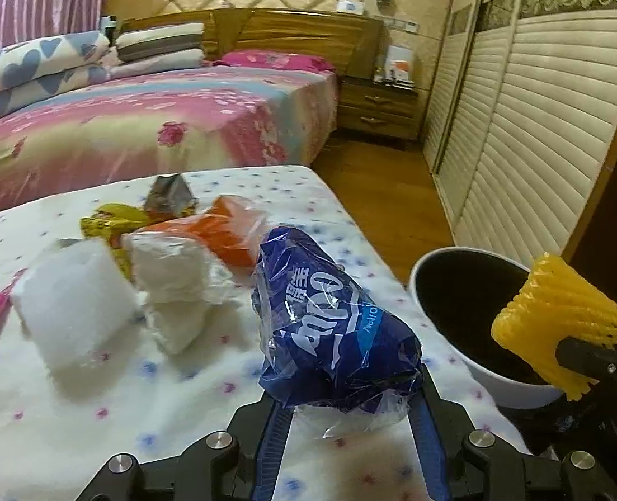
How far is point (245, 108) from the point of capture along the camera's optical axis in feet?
2.631

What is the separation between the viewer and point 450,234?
1.398 meters

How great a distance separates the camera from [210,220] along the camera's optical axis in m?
0.260

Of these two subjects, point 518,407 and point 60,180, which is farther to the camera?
point 60,180

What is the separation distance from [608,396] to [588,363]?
0.558m

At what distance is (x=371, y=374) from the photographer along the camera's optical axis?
8.6 cm

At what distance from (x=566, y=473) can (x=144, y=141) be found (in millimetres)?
779

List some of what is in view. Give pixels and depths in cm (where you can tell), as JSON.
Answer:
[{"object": "wardrobe", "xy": [541, 128], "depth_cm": 72.1}, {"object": "orange bag", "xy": [217, 234], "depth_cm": 26.1}, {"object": "white foam block", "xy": [71, 307], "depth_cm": 18.3}, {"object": "bin", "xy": [435, 273], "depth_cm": 36.4}, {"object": "foam net", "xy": [558, 312]}, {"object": "white tissue pack", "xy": [172, 284], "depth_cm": 20.2}]

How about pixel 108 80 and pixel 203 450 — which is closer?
pixel 203 450

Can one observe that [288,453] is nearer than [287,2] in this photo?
Yes

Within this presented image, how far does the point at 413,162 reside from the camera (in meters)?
2.151

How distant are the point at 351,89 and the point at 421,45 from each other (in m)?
0.699

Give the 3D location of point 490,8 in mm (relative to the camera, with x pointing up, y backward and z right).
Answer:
(1269, -1256, 853)

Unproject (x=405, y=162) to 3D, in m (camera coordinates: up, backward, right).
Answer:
(0.579, -2.131, 0.613)

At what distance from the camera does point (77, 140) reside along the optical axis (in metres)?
0.681

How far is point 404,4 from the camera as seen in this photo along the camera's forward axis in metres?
2.040

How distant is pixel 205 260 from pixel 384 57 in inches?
100.53

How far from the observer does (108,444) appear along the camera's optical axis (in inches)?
5.79
